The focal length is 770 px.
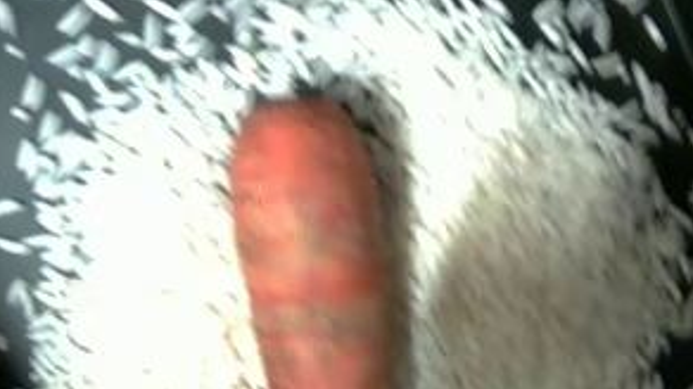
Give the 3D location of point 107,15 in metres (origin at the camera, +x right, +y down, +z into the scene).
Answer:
(-0.047, -0.035, 0.160)

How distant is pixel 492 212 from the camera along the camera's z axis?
161 millimetres

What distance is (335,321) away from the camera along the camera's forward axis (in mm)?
137

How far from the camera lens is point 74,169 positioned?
0.161m

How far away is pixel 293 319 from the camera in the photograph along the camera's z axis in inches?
5.44

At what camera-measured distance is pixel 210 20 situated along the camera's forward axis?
6.31 inches

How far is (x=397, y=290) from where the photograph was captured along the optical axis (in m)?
0.161

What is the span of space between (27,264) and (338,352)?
0.226ft

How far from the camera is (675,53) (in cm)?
16.1

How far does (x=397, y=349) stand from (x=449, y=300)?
0.015 metres

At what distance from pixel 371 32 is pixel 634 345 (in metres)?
0.088

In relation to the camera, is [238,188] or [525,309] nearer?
[238,188]

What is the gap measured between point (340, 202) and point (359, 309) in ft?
0.064

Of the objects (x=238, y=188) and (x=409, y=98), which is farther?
(x=409, y=98)

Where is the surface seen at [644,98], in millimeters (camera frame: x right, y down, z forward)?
(64, -20, 161)

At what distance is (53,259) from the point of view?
162 millimetres

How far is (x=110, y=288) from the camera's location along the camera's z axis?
0.530 feet

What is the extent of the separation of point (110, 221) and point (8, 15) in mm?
45

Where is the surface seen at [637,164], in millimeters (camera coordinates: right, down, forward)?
(63, -6, 162)

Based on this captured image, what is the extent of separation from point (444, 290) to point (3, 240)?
0.091m

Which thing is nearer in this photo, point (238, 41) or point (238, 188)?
point (238, 188)
